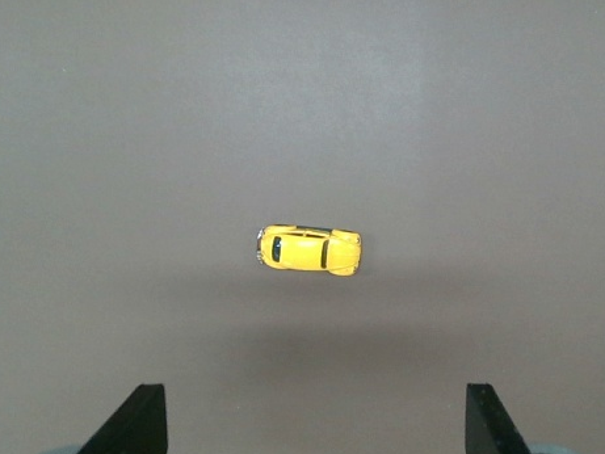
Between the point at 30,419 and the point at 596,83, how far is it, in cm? 72.4
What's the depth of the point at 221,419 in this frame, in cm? 58.8
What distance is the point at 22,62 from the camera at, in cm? 55.6
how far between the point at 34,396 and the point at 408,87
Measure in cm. 53.5
